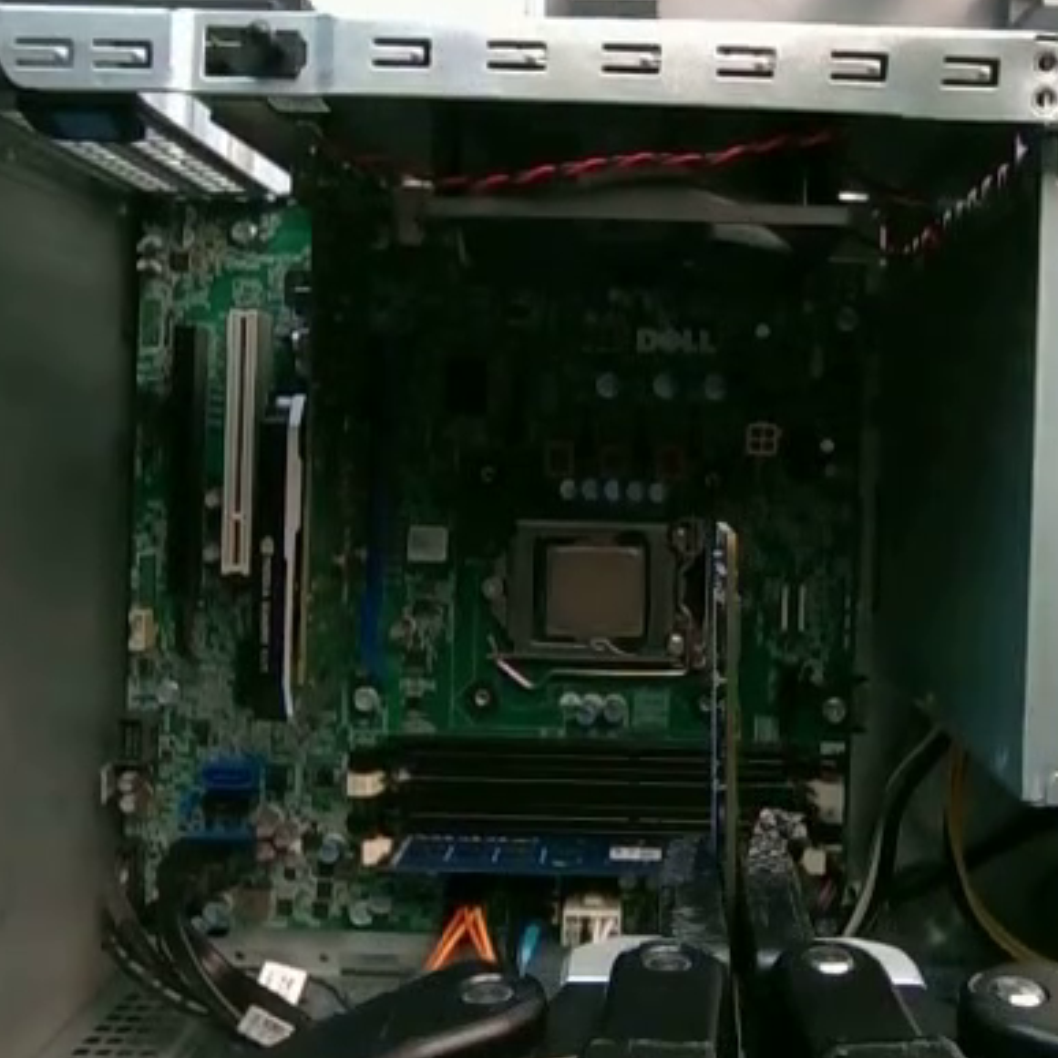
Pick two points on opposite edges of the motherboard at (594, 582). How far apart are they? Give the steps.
Real span ≈ 24.6 cm
Opposite edges: (132, 559), (864, 596)
Span in pixels = sqrt((864 - 132)^2 + (596 - 559)^2) = 733 px
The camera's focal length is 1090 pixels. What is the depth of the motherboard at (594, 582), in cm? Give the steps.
Distance = focal length * real span / span in pixels = 1090 * 24.6 / 733 = 36.6 cm
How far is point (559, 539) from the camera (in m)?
0.360
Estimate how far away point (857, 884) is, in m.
0.365
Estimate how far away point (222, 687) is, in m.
0.361
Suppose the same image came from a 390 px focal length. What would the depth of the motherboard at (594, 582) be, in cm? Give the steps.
Distance = focal length * real span / span in pixels = 390 * 24.6 / 733 = 13.1 cm
